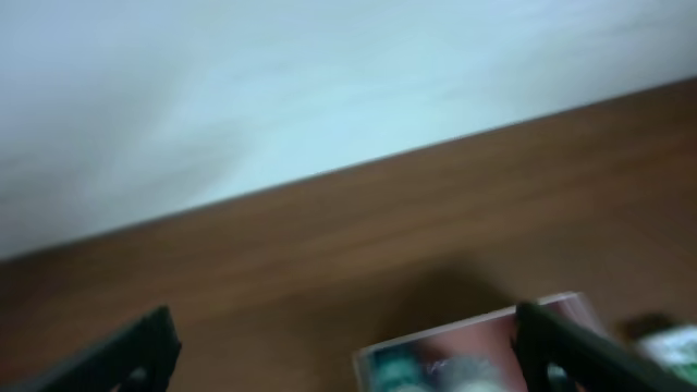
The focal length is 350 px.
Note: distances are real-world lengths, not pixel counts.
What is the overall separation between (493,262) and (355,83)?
0.850ft

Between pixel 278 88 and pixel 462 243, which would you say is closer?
pixel 278 88

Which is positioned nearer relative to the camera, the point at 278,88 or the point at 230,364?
the point at 278,88

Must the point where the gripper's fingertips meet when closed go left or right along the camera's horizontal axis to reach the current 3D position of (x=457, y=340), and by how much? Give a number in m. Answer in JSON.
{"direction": "right", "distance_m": 0.094}

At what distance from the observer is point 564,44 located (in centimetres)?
38.6

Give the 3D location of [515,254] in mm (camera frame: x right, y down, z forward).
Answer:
(197, 68, 417)

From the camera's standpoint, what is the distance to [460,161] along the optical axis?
480 mm

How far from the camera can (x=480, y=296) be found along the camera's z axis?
0.399 m

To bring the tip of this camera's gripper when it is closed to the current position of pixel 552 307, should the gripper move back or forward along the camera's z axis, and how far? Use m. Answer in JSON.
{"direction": "forward", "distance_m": 0.218}

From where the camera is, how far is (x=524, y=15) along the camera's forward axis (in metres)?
0.339

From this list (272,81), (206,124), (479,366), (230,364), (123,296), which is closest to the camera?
(479,366)

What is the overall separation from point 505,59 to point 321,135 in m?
0.224

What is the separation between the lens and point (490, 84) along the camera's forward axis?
1.369 ft

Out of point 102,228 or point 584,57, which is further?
point 102,228

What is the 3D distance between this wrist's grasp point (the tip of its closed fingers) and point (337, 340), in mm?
325

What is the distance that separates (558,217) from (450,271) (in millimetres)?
152

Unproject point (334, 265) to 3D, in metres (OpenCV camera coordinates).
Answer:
(-0.018, 0.083, 0.432)

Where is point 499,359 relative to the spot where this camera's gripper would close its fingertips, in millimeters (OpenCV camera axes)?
(124, 100, 193)

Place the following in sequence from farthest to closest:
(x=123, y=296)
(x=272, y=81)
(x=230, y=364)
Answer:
(x=123, y=296) > (x=230, y=364) > (x=272, y=81)

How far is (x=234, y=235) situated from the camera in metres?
0.464

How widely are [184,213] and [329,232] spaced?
8.14 inches

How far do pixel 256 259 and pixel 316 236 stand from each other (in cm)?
8.0

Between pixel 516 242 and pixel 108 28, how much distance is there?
1.480ft

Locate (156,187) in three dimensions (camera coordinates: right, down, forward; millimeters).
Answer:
(-243, -11, 443)

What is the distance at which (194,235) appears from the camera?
1.541ft

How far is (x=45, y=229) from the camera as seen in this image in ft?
1.510

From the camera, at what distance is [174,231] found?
0.476 metres
